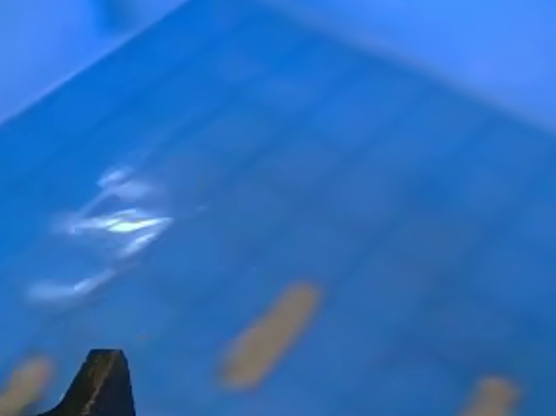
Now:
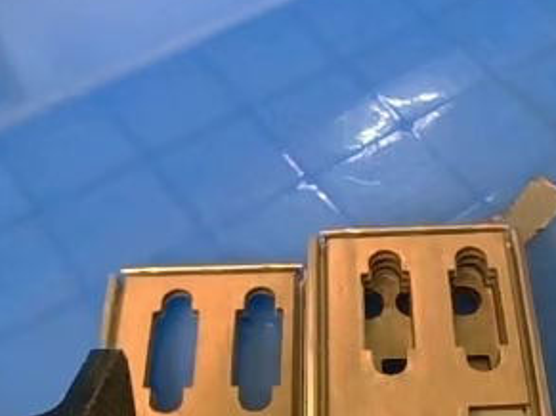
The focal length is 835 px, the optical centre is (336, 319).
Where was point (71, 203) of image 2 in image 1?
out of view
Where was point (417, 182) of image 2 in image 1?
out of view
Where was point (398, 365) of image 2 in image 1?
out of view
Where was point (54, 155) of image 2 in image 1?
out of view
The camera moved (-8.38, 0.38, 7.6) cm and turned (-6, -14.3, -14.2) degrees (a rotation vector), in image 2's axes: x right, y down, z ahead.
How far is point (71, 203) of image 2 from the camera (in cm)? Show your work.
Match in image 1: out of view, so can't triangulate
Depth by eye ≈ 23.3 cm
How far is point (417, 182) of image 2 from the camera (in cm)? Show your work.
Match in image 1: out of view, so can't triangulate
Depth by eye ≈ 23.1 cm
